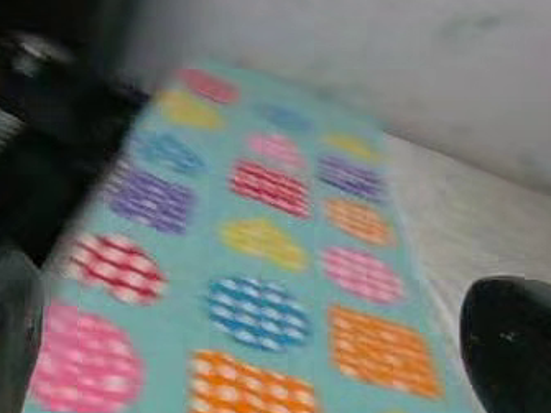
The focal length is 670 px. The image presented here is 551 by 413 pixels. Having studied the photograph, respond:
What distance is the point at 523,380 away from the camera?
0.089 meters

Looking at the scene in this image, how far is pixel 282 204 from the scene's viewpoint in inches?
39.23

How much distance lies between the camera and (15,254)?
92 millimetres

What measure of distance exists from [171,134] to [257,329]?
43.7 centimetres

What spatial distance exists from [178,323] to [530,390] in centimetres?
59.5

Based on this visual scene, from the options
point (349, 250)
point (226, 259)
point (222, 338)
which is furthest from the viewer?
point (349, 250)

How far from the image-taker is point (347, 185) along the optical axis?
1169mm

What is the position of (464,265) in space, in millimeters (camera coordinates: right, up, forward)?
(294, -95, 1072)

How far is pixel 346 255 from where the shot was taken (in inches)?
37.12

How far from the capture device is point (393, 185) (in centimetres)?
126.5

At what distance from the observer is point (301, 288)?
0.817 m

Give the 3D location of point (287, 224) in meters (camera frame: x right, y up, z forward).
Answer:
(0.015, -0.027, 0.949)

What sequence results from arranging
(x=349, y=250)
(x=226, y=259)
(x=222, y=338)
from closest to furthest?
(x=222, y=338) → (x=226, y=259) → (x=349, y=250)

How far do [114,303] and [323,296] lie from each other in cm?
28.0

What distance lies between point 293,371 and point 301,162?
1.824 feet

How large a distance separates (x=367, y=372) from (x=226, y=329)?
0.161 m

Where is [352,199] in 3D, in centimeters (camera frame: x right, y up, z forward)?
(12.6, 0.8, 112.4)

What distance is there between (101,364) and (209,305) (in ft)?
0.570

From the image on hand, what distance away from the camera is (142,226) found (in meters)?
0.791

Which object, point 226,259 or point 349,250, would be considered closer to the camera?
point 226,259

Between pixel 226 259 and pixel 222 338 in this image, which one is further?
pixel 226 259

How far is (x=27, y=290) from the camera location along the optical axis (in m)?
0.089
